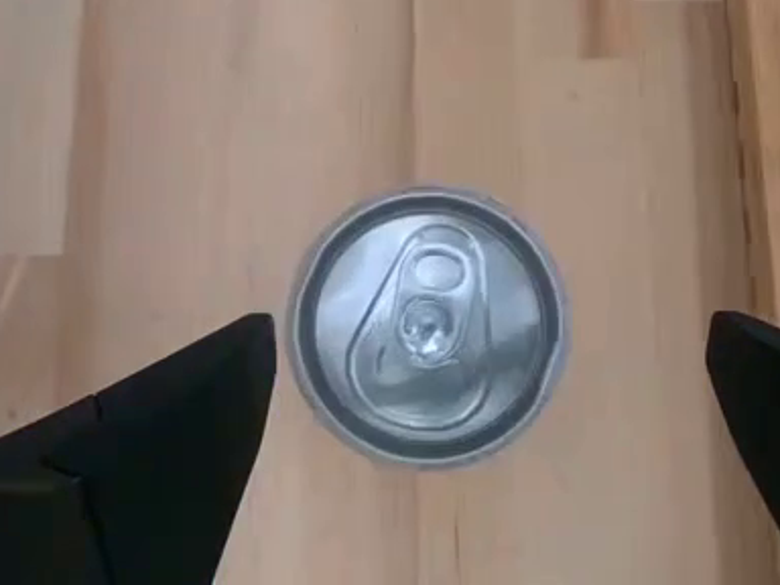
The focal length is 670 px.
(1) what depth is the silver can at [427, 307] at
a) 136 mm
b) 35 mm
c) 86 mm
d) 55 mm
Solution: a
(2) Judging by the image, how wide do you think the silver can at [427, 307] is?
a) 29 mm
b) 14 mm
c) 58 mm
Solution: c
